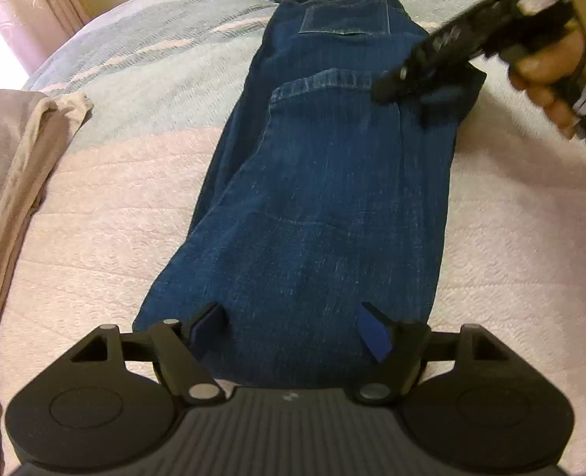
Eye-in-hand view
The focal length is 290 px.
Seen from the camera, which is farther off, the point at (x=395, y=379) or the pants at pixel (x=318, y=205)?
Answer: The pants at pixel (x=318, y=205) is further away.
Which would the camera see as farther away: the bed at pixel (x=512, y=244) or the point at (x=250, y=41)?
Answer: The farther one is the point at (x=250, y=41).
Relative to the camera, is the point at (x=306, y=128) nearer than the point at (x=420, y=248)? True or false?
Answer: false
